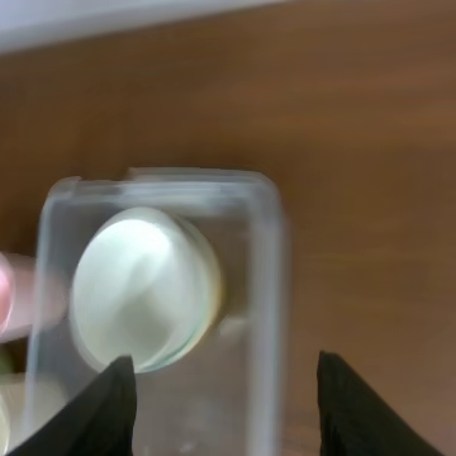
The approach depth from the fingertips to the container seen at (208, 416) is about 17.6 centimeters.
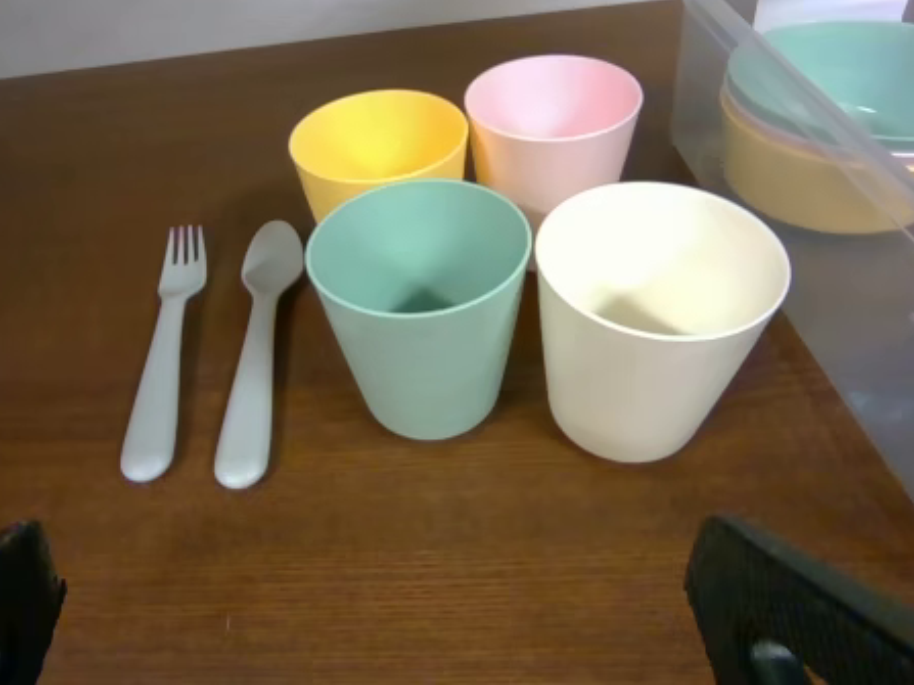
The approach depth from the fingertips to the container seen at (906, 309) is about 12.1 centimeters.
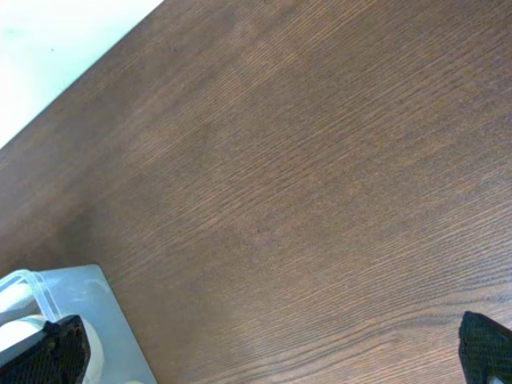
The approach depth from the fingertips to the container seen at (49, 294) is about 21.5 centimeters.
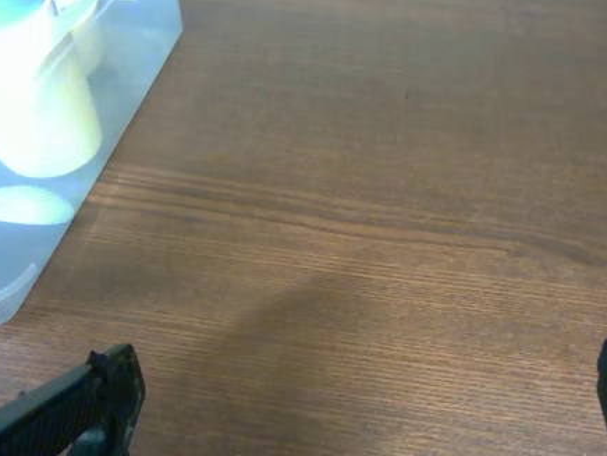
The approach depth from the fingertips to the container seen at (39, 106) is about 14.9 centimeters.
